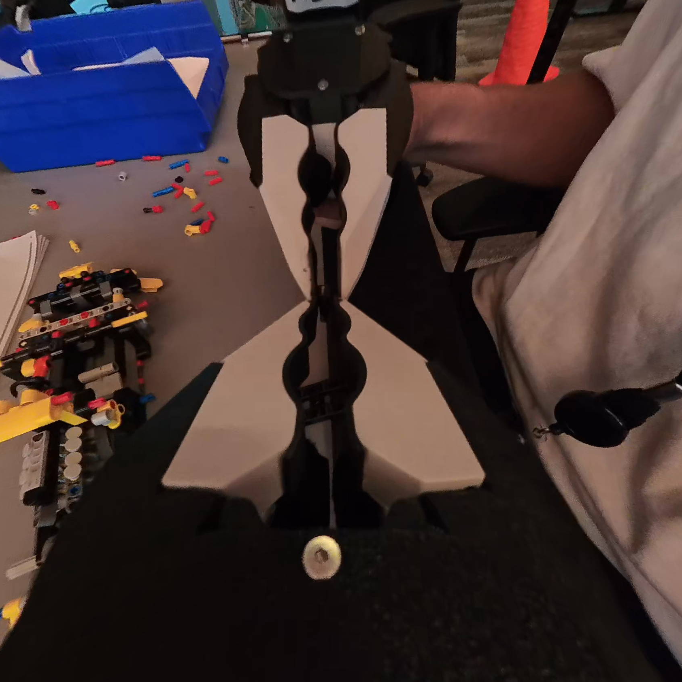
Input: is the blue bin at (x=79, y=110) behind the surface at (x=431, y=610) depth-wise
Reply YES or NO.
Output: YES
Input: Compute the depth of the surface at (x=474, y=326) in camera coordinates. Answer in mm.
Output: 319
Input: Judging from the image, how far is the blue bin at (x=79, y=110) from the surface at (x=440, y=26)? Answer in mm.
Output: 940
Input: Estimate the distance that separates the surface at (x=663, y=558) and the surface at (x=388, y=173). Answer in mm.
Output: 228
Input: Distance from camera to the surface at (x=440, y=26): does it exceed 2000 millimetres? Reply YES or NO.
Output: NO
